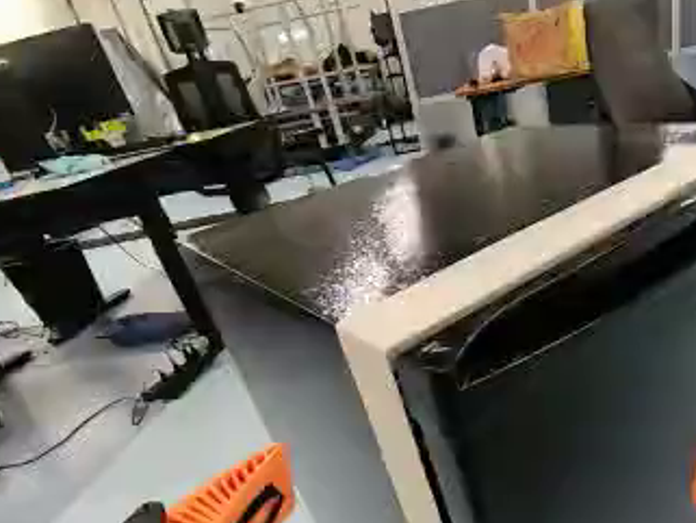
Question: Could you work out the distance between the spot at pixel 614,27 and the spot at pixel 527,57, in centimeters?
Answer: 139.7 centimeters

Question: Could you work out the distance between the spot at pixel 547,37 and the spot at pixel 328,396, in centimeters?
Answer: 286.5 centimeters

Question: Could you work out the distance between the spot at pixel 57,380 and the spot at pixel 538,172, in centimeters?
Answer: 268.8 centimeters

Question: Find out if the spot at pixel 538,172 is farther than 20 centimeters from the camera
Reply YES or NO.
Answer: YES

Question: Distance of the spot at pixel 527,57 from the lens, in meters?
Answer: 2.790 meters

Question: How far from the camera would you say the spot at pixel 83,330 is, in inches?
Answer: 127.5 inches

